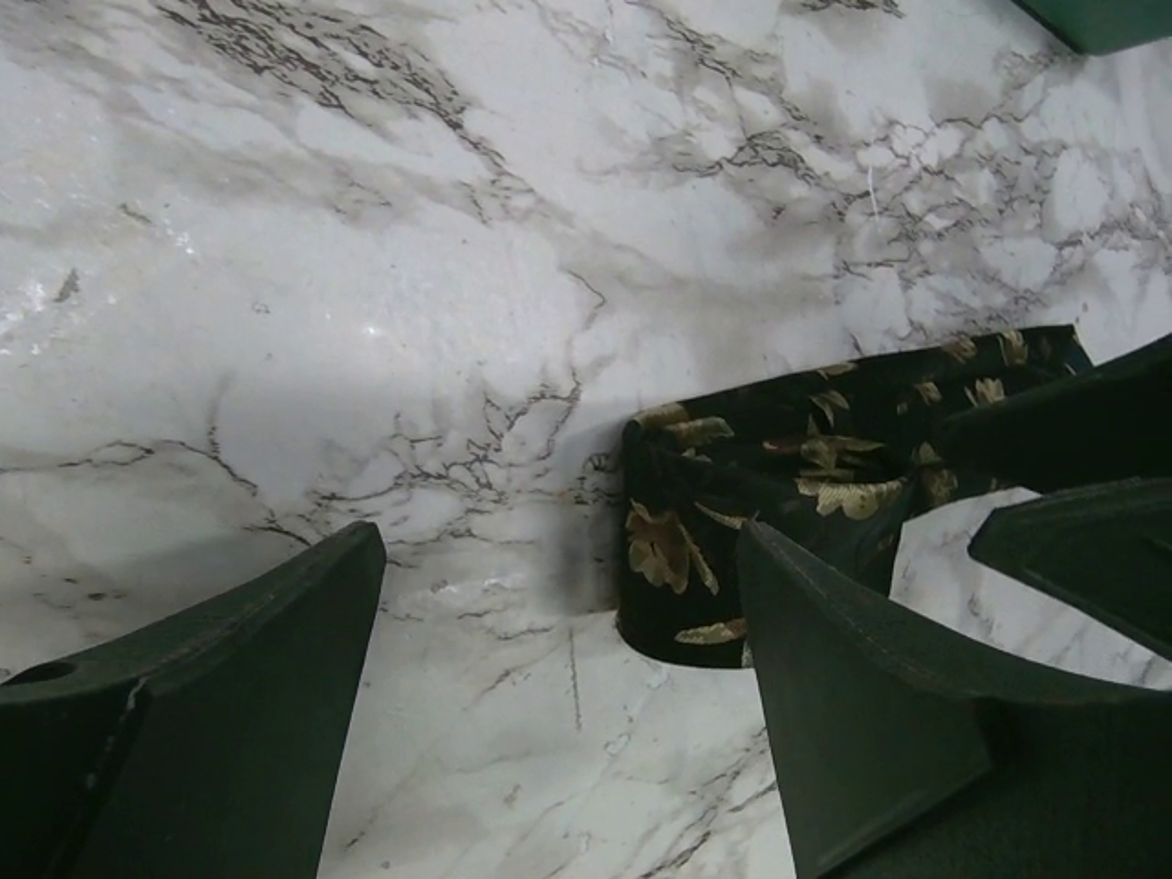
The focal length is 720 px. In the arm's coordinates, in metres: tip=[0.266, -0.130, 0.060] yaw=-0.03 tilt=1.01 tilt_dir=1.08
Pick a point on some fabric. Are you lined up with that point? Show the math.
Fabric: at (824, 456)
Going straight down, the gripper lands at: (461, 518)
Offset right in the image ≈ 0.097 m
Offset up in the image ≈ 0.016 m
Image right, in the arm's axes = (cos(yaw), sin(yaw)) = (cos(-0.03), sin(-0.03)) = (1.000, -0.030)
Image up, in the arm's axes = (-sin(yaw), cos(yaw)) = (0.030, 1.000)
Move = offset right × image right + offset up × image up = 0.097 × (1.000, -0.030) + 0.016 × (0.030, 1.000) = (0.097, 0.013) m
Target = tip + move = (0.266, -0.130) + (0.097, 0.013) = (0.363, -0.117) m
Length of the move = √(0.097² + 0.013²) = 0.098 m
Lined up (within 0.02 m)? 0.098 ≥ 0.02, so no
